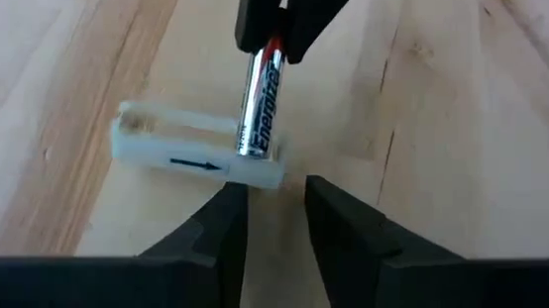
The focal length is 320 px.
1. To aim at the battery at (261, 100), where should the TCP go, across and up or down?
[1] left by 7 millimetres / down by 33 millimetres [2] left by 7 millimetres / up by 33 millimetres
2
